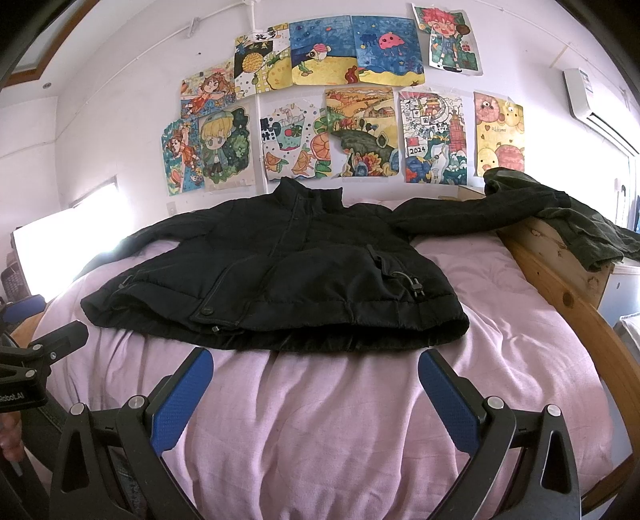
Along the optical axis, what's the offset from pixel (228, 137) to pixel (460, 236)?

-38.8 centimetres

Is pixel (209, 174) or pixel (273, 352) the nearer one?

Pixel (273, 352)

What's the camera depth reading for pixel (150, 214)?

108.8 centimetres

